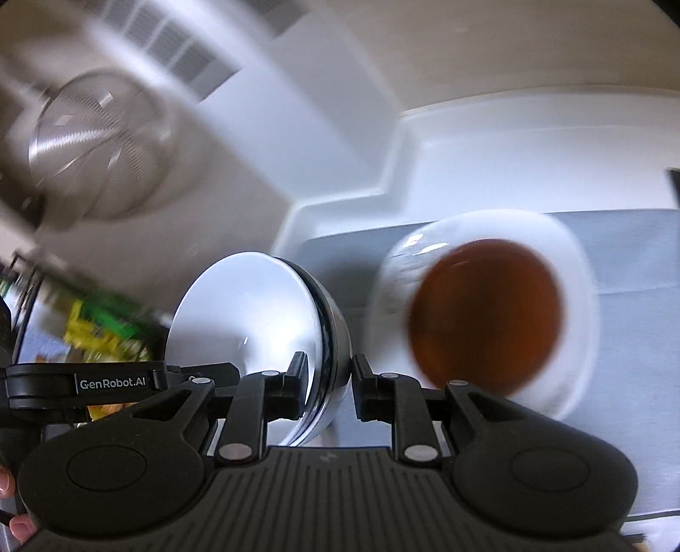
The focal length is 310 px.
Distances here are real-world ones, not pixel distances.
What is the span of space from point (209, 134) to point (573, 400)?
1.488ft

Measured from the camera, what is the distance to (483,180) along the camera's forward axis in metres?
0.331

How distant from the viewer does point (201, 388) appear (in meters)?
0.081

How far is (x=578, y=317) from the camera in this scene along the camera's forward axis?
0.627 feet

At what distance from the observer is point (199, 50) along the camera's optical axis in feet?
0.717

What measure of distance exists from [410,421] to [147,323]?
2.032ft

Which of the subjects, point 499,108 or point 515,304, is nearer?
point 515,304

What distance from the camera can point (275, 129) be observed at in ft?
1.028

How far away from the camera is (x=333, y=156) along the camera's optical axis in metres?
0.334

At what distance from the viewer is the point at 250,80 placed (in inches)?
9.95

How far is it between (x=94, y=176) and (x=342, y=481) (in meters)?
0.313

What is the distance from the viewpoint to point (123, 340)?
51.8 cm

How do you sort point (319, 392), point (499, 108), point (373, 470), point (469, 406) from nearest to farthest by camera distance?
1. point (373, 470)
2. point (469, 406)
3. point (319, 392)
4. point (499, 108)

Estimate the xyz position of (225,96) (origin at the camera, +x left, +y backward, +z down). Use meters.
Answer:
(0.112, -0.276, -0.203)

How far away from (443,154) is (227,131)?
28.5 cm

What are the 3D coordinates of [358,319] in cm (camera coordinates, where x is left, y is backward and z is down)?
(-2.9, -34.9, 3.4)

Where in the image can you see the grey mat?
[629,254]

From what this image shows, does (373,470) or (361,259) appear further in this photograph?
(361,259)
